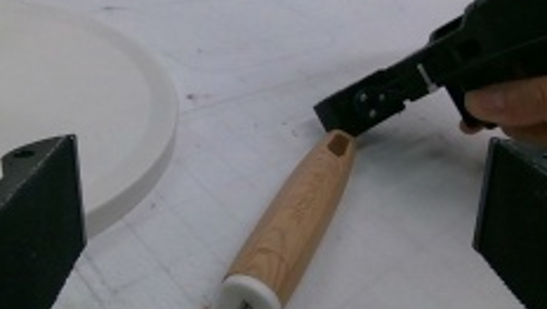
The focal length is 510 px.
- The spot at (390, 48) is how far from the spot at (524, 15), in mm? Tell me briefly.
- They're about 181 millimeters apart.
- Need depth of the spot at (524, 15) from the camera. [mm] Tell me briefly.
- About 224 millimeters from the camera.
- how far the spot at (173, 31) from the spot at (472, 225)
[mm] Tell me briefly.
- Best guess: 217 millimeters.
